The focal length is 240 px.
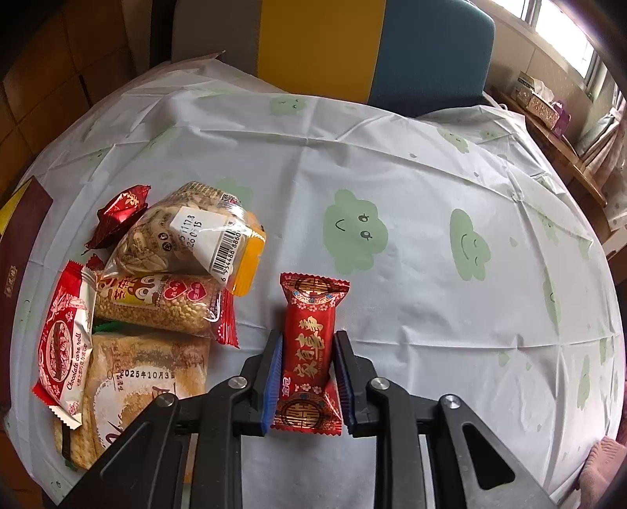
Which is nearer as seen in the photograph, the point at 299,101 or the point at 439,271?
the point at 439,271

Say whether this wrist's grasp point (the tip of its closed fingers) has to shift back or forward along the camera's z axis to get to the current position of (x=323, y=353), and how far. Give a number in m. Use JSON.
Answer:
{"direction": "back", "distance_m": 0.022}

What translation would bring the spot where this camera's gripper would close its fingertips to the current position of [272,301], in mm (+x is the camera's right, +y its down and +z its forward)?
(-21, -21, 3)

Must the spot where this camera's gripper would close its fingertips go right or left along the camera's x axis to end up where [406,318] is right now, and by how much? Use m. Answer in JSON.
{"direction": "right", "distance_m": 0.058}

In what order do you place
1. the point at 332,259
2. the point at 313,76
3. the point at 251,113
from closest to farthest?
the point at 332,259 → the point at 251,113 → the point at 313,76

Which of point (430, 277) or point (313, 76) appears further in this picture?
point (313, 76)

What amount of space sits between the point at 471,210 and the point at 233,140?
228 millimetres

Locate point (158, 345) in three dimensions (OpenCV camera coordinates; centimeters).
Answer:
(-7.4, 3.6, 9.8)

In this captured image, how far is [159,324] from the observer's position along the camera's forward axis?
0.101m

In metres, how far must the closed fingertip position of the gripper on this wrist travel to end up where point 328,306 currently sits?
0.025

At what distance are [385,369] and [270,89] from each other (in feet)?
2.278

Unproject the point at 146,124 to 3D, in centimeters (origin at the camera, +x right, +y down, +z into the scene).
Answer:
(-20.8, -19.2, 21.3)

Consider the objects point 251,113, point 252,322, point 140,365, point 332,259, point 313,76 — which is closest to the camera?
point 140,365

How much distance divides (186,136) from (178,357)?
0.199 metres

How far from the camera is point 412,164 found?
0.196 meters

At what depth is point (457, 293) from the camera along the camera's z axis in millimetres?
142

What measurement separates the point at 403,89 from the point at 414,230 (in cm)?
69.8

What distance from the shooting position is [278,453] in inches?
3.75

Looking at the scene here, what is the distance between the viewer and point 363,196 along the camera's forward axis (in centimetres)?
17.2

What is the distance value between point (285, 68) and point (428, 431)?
87.4 cm

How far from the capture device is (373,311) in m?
0.134

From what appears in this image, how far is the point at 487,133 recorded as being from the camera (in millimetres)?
414

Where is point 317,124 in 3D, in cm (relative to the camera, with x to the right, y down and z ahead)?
(1.0, -15.3, 21.3)

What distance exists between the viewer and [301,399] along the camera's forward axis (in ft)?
0.323

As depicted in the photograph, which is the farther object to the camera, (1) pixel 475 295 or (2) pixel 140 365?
(1) pixel 475 295

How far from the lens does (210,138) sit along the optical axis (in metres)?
0.187

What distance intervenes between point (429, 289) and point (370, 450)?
10.4 cm
